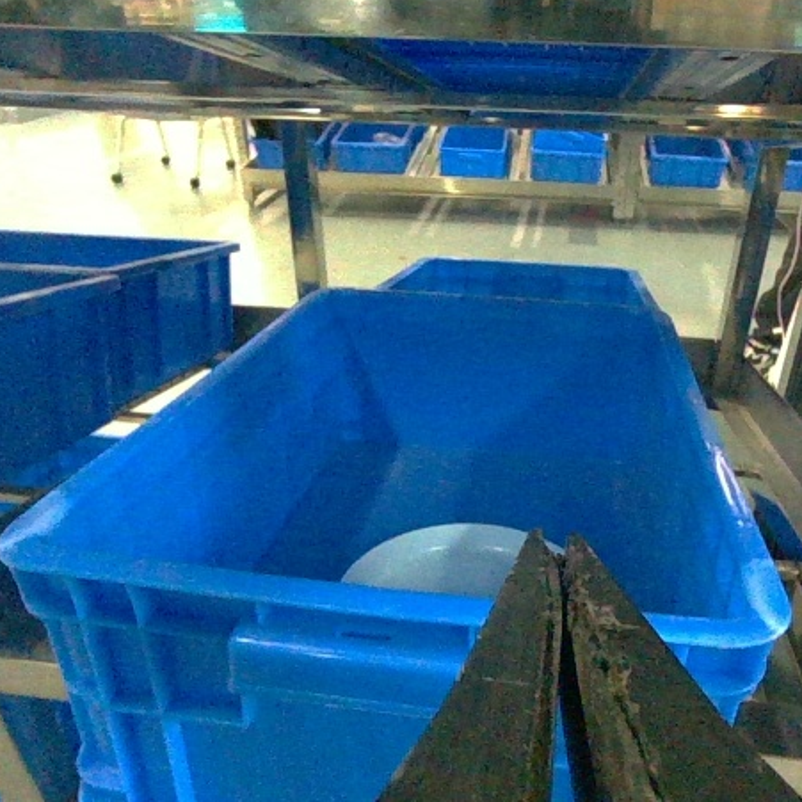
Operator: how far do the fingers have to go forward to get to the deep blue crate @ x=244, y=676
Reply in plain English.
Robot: Roughly 101 millimetres.
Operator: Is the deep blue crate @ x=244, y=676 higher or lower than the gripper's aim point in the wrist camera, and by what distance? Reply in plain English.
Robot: Should be 159 millimetres down.
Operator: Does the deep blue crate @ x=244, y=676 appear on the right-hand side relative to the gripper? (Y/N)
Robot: N.
